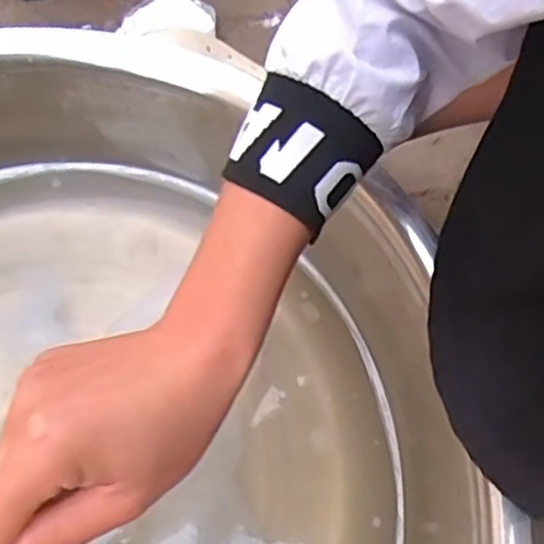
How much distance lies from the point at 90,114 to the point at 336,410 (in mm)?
298

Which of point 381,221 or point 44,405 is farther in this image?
point 381,221

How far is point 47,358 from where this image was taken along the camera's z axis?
0.31 meters

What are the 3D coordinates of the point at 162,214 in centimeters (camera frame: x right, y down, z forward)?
(-9.4, -5.1, 58.7)

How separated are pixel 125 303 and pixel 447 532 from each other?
0.30 metres

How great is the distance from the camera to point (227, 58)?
21.55 inches

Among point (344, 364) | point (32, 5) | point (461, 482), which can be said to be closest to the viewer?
point (461, 482)

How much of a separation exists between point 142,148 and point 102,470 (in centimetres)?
33.3

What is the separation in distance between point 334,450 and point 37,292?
0.27 m

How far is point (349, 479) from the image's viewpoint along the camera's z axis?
518 millimetres

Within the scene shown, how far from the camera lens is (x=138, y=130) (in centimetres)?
53.7

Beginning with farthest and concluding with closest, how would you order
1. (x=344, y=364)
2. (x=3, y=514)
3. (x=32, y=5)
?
(x=32, y=5) → (x=344, y=364) → (x=3, y=514)

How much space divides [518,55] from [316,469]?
0.33 meters

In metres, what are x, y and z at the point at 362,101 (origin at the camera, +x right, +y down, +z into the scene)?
(0.043, -0.081, 0.314)

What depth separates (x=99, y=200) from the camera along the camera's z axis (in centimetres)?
58.0

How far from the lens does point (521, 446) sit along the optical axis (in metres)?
0.39

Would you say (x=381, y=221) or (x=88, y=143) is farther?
(x=88, y=143)

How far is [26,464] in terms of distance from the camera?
26.8cm

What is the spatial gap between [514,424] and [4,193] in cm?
42.3

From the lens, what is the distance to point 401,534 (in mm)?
505

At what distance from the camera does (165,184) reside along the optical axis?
0.59 metres

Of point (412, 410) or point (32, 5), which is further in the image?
point (32, 5)

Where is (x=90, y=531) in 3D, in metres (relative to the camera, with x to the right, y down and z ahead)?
(-0.071, 0.101, 0.287)
